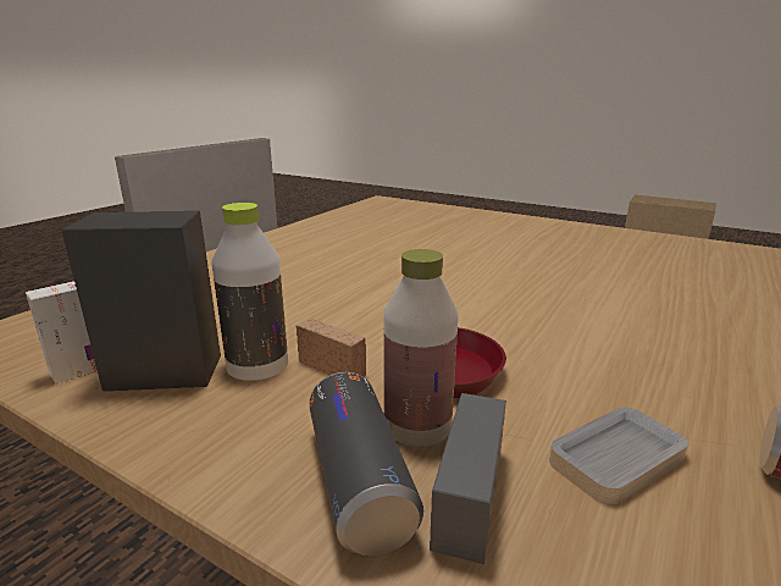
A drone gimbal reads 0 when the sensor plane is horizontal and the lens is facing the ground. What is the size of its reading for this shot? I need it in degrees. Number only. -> 67
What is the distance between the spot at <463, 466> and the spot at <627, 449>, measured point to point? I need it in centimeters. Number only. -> 15.7
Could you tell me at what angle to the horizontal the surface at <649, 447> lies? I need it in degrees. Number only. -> 0
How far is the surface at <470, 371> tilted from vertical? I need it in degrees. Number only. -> 90
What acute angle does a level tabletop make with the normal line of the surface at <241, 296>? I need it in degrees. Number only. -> 0
